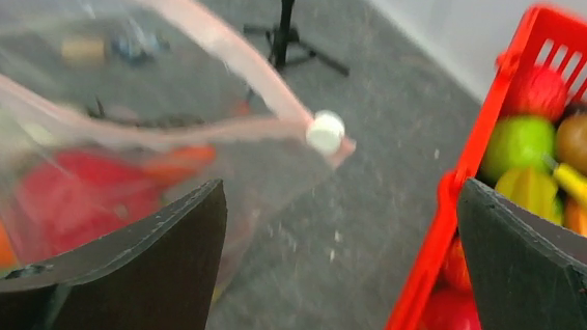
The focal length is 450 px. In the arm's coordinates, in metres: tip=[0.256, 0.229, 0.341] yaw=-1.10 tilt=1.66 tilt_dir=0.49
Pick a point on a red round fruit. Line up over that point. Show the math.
Red round fruit: at (536, 98)
Spot straight below the gripper: below the picture
Offset right in the picture: about 0.231 m
Offset up in the picture: about 0.257 m
Picture right, in the arm's axes = (cos(yaw), sin(yaw)) = (cos(-1.10), sin(-1.10)) = (0.454, -0.891)
Picture up, in the arm's axes = (-sin(yaw), cos(yaw)) = (0.891, 0.454)
Move = offset right * picture right + offset up * picture up = 0.231 * (0.454, -0.891) + 0.257 * (0.891, 0.454) = (0.334, -0.089) m
Target = tip + move = (0.256, 0.229) + (0.334, -0.089) = (0.590, 0.140) m
Length of the move = sqrt(0.334^2 + (-0.089)^2) = 0.346 m
Lined up before the move (within 0.02 m)? 0.346 >= 0.02, so no
